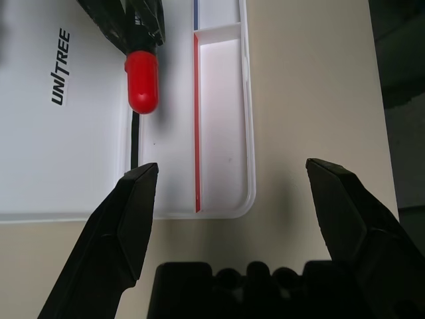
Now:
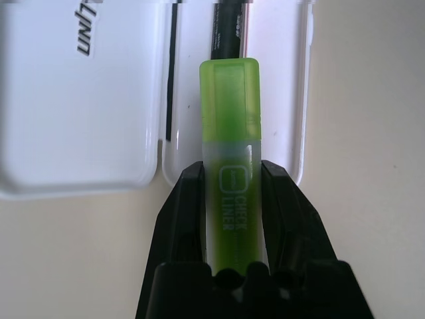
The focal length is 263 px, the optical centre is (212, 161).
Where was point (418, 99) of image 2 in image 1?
[347, 118]
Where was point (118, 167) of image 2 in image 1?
[87, 198]
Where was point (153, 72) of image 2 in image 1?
[120, 117]
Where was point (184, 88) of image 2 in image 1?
[149, 128]
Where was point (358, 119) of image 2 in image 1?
[300, 139]
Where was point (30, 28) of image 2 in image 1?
[12, 85]
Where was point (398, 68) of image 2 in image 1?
[326, 95]
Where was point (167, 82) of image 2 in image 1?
[134, 125]
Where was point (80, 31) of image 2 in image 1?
[55, 86]
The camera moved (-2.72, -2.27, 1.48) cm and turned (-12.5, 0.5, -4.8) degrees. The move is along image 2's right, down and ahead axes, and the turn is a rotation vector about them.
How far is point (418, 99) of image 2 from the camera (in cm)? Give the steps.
Same point in image 1: (347, 118)
Lens distortion: small
Corrected for the turn = (347, 118) rotated by (12.5, -0.5, 4.8) degrees = (358, 69)
Disparity in x = 358 - 418 = -60 px
Pixels from centre = 358 - 212 = 146 px
Depth = (focal length · move right - pixels from centre · move ahead) / disparity = (263 · (-2.72) - 146 · 1.48) / (-60) = (-715.36 - 216.08) / (-60) = -931.44 / (-60) = 15.5 cm
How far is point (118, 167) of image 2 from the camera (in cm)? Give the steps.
Same point in image 1: (87, 198)
Lens distortion: small
Corrected for the turn = (87, 198) rotated by (12.5, -0.5, 4.8) degrees = (84, 130)
Disparity in y = 130 - 167 = -37 px
Pixels from centre = 130 - 161 = -31 px
Depth = (focal length · move down - pixels from centre · move ahead) / disparity = (263 · (-2.27) - (-31) · 1.48) / (-37) = (-597.01 - (-45.88)) / (-37) = -551.13 / (-37) = 14.9 cm
